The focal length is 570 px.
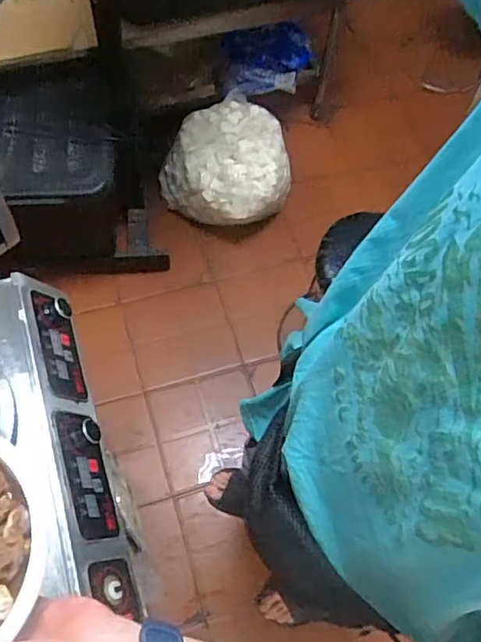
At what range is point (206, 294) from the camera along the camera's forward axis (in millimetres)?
1779

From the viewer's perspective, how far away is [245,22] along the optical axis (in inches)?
67.91

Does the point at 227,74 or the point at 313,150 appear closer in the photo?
the point at 227,74

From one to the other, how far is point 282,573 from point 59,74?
1.460m

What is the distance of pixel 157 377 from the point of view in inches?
63.54

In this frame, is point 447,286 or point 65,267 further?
point 65,267

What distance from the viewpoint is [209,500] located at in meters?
1.463

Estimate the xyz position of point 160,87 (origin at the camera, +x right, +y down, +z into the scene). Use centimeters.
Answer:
(-25.1, -73.7, 179.0)

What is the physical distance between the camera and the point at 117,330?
1.666 m

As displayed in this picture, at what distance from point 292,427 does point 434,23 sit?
6.868 feet

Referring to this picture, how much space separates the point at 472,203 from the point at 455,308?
0.197 feet

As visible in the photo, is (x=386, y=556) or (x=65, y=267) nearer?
(x=386, y=556)

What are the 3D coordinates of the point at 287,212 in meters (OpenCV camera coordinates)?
(0.161, -0.376, 1.973)

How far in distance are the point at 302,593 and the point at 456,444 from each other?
1.184 m

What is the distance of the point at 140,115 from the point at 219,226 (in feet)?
1.434

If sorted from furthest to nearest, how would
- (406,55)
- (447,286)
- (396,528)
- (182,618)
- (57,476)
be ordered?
(406,55) > (182,618) > (57,476) > (396,528) > (447,286)

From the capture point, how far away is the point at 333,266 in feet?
4.315

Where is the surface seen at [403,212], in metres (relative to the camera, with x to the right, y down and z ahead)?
(0.128, -0.085, 0.450)

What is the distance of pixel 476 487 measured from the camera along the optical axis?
12.07 inches

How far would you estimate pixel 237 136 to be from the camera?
1.765 metres

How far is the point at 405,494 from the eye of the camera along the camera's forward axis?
1.226ft

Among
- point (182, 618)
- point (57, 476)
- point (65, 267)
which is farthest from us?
point (65, 267)

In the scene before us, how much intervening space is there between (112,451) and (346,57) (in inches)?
60.87
